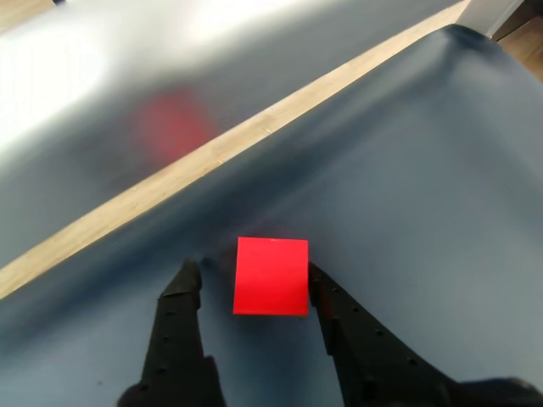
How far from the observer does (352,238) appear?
0.136 meters

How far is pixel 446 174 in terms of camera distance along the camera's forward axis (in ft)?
0.478

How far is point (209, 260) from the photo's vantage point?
0.132 metres

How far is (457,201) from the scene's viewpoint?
0.141 meters

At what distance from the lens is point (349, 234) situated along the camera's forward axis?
0.448ft

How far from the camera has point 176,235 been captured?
0.444ft

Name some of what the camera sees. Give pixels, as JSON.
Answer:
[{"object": "pale wooden band", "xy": [211, 160]}]

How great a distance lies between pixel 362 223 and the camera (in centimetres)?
13.8
